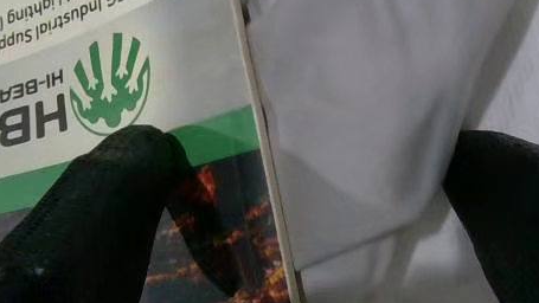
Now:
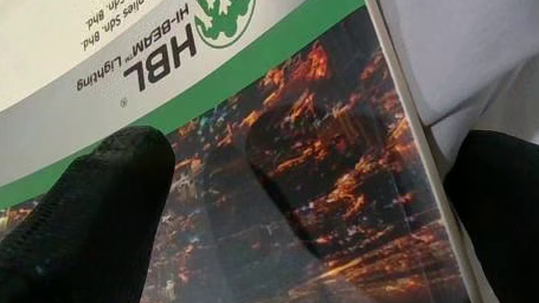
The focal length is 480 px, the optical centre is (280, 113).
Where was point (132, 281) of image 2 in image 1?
on the gripper
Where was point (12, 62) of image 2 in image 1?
out of view
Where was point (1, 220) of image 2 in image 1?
out of view
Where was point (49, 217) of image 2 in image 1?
on the gripper
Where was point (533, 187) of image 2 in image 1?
on the gripper
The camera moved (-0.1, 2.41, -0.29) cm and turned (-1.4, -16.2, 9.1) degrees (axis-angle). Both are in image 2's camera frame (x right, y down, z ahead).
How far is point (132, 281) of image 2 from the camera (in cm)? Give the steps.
In image 1: it moves with the camera, so can't triangulate
Estimated depth ≈ 8.1 cm
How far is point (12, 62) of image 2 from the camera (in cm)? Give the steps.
In image 1: out of view, so can't triangulate
Estimated depth ≈ 18.1 cm
